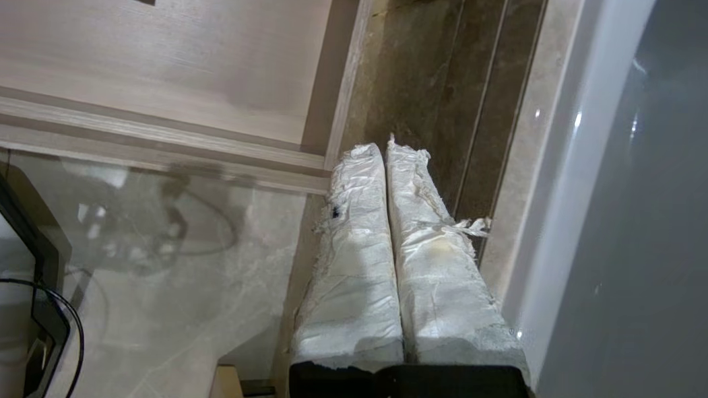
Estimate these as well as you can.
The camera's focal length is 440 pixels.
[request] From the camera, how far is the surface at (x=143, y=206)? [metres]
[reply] That's 0.857 m.
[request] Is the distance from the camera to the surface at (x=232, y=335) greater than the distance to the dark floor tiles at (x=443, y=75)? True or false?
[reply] true
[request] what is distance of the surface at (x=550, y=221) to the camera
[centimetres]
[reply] 44.6 cm.
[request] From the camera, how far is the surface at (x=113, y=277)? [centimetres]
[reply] Looks like 87.6 cm.
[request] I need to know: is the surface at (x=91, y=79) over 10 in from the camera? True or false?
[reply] true
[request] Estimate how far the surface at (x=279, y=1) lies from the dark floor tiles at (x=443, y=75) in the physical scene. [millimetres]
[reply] The distance is about 268 mm.
